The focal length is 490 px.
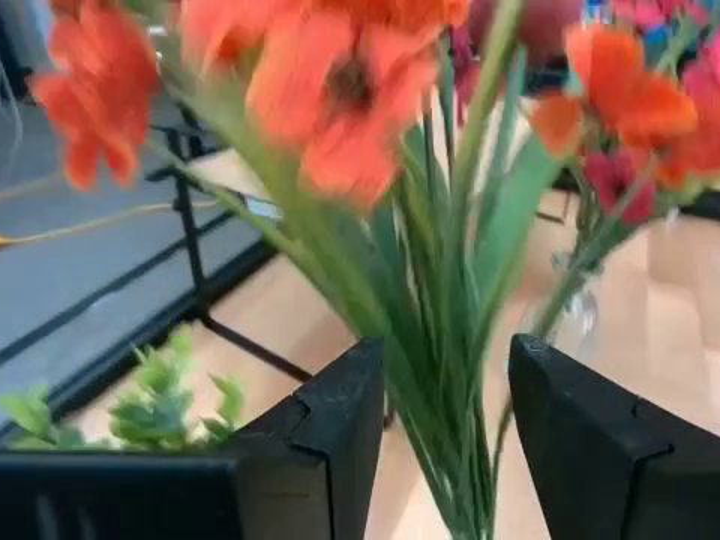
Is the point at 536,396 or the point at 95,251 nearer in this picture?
the point at 536,396

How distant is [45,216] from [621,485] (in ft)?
10.109

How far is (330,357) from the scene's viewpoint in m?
0.416

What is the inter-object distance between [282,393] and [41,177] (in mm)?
3332

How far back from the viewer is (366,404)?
0.081m

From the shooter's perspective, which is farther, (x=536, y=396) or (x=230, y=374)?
(x=230, y=374)

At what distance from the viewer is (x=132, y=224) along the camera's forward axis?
2.578 meters

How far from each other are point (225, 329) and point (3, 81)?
438.2 centimetres

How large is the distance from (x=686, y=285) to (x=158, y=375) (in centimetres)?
53.7

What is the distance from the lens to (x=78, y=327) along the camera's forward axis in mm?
1881

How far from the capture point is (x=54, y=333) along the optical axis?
6.085 ft

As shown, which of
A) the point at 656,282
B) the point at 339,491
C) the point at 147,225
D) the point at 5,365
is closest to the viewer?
the point at 339,491

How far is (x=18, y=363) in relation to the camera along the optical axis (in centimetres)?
171.6

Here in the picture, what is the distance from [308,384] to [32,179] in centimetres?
359.2

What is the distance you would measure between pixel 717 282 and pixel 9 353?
2066 millimetres

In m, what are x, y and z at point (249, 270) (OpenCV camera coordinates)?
(-0.116, 0.001, 0.523)

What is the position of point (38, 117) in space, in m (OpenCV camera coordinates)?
(-2.551, -1.209, 3.992)

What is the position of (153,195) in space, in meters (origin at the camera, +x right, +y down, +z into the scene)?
(-1.180, -0.425, 2.857)

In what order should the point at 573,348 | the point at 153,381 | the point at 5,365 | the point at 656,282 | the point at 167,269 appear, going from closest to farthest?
the point at 153,381 → the point at 573,348 → the point at 656,282 → the point at 5,365 → the point at 167,269

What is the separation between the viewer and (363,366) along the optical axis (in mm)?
87

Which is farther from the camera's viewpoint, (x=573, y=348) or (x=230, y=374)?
(x=230, y=374)

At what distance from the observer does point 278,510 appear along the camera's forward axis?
4.4cm

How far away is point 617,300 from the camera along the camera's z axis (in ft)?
1.591
